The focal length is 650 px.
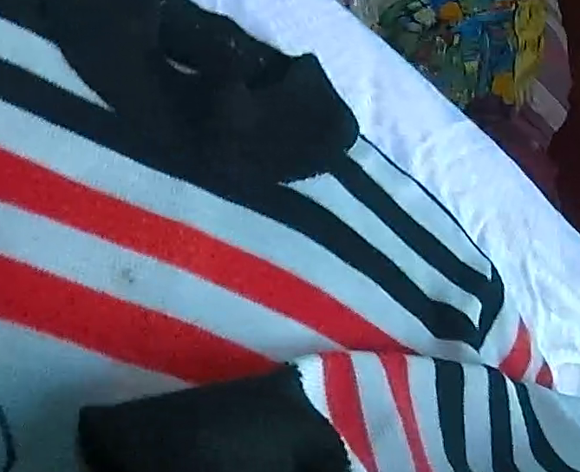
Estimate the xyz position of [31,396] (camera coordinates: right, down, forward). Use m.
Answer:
(-0.065, 0.039, 0.150)

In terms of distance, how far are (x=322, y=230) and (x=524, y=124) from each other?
1182 mm

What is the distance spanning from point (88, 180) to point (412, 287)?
0.536 ft

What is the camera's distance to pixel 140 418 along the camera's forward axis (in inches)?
6.05

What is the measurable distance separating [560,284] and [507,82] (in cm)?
87.9

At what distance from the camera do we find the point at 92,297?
0.583 feet

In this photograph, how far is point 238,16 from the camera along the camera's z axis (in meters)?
0.317

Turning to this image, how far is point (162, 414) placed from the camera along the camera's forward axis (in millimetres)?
156

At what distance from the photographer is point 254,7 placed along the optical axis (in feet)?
1.101

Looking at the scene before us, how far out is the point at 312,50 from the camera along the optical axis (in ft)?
1.167

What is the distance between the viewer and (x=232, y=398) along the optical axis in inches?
6.69

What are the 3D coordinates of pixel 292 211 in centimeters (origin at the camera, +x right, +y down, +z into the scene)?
(0.1, -1.0, 26.3)

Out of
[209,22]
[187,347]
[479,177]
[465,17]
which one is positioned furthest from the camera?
[465,17]

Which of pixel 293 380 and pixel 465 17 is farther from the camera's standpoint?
pixel 465 17

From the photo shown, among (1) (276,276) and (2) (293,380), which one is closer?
(2) (293,380)

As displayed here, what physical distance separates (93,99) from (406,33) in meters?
1.127

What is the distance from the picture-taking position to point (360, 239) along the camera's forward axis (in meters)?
0.287

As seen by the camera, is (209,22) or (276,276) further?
(209,22)

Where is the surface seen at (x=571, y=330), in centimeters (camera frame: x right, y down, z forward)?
(21.7, 6.2, 45.8)

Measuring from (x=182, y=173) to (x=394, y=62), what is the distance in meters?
0.260

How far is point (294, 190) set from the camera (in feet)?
0.883

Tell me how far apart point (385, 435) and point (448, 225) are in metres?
0.156

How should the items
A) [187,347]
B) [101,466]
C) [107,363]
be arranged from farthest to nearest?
[187,347] → [107,363] → [101,466]
